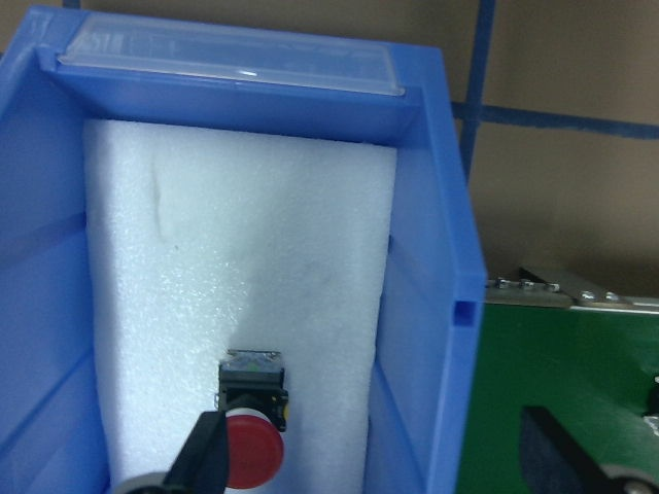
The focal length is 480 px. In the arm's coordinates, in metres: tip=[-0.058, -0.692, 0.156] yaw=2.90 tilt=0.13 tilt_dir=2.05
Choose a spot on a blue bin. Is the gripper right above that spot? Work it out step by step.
Blue bin: pixel (76, 66)
Spot straight below the gripper: (336, 302)
Error right in the picture: about -0.117 m
Error up in the picture: about 0.128 m
Picture right, in the arm's axes = (cos(yaw), sin(yaw)) = (cos(2.90), sin(2.90)) = (-0.971, 0.239)
Picture up, in the arm's axes = (-sin(yaw), cos(yaw)) = (-0.239, -0.971)
Move = error right * picture right + error up * picture up = -0.117 * (-0.971, 0.239) + 0.128 * (-0.239, -0.971) = (0.083, -0.152) m
Goal = tip + move = (-0.058, -0.692) + (0.083, -0.152) = (0.025, -0.844) m
Length of the move = sqrt(0.083^2 + (-0.152)^2) = 0.173 m
Lined up (within 0.02 m)? 0.173 >= 0.02, so no
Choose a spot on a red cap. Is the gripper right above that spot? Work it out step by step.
Red cap: pixel (254, 439)
Spot straight below the gripper: (336, 302)
Error right in the picture: about -0.045 m
Error up in the picture: about -0.040 m
Picture right, in the arm's axes = (cos(yaw), sin(yaw)) = (cos(2.90), sin(2.90)) = (-0.971, 0.239)
Picture up, in the arm's axes = (-sin(yaw), cos(yaw)) = (-0.239, -0.971)
Move = error right * picture right + error up * picture up = -0.045 * (-0.971, 0.239) + (-0.040) * (-0.239, -0.971) = (0.053, 0.028) m
Goal = tip + move = (-0.058, -0.692) + (0.053, 0.028) = (-0.005, -0.664) m
Length of the move = sqrt(0.053^2 + 0.028^2) = 0.060 m
Lined up (within 0.02 m)? 0.060 >= 0.02, so no
